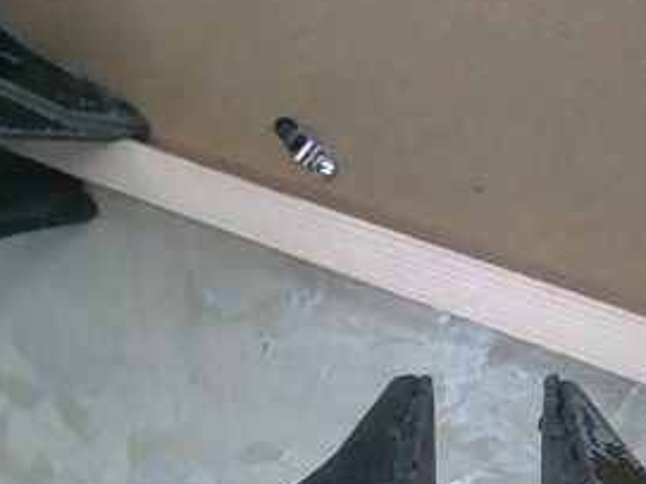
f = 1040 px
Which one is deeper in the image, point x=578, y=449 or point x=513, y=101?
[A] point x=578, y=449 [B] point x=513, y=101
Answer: [B] point x=513, y=101
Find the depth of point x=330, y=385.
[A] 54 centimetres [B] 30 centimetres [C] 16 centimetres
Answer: [B] 30 centimetres
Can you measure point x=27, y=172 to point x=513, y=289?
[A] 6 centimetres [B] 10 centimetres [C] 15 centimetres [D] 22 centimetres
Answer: [C] 15 centimetres
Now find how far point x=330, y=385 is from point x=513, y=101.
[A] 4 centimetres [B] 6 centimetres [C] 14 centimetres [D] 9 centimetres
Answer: [D] 9 centimetres
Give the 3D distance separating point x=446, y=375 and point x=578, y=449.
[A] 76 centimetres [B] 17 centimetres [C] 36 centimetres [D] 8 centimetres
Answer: [B] 17 centimetres
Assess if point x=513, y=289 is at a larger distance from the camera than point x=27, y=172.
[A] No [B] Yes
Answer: [A] No
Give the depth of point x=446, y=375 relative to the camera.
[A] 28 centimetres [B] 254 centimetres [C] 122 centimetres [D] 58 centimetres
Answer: [A] 28 centimetres
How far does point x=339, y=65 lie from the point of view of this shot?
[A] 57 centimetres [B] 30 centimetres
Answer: [B] 30 centimetres
